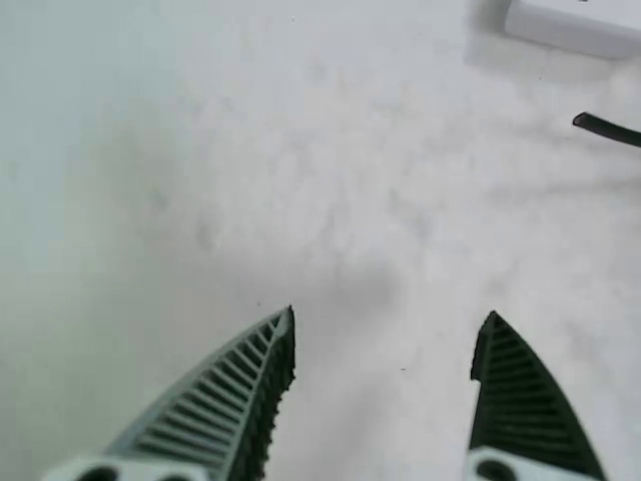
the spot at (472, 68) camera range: 17.4 cm
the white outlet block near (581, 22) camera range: 15.2 cm
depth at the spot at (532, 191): 16.2 cm
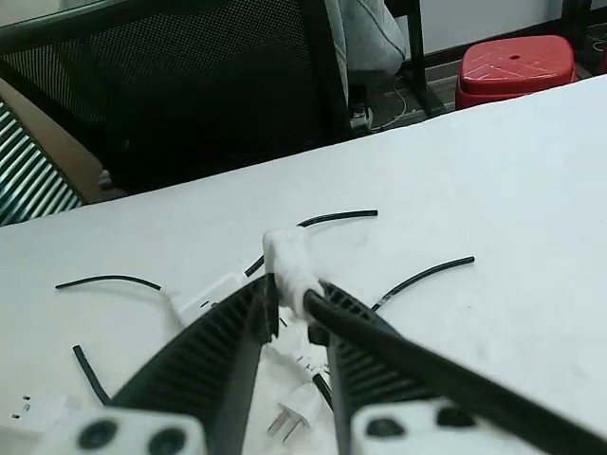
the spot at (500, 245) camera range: 30.1 cm
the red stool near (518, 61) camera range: 113.6 cm
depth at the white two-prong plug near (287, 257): 13.0 cm
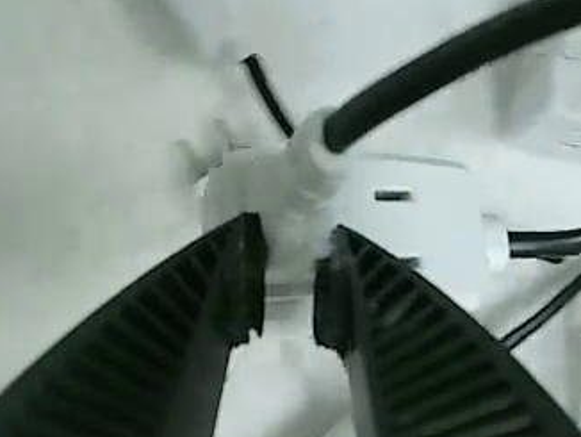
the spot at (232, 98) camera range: 24.7 cm
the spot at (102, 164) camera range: 24.0 cm
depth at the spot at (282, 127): 24.0 cm
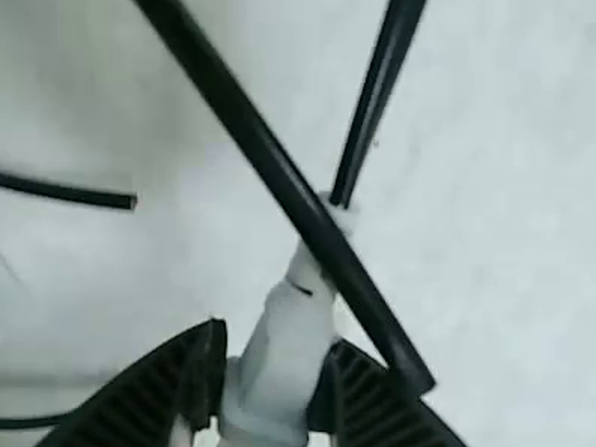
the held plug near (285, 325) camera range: 11.6 cm
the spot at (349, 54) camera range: 14.3 cm
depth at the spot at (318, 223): 10.4 cm
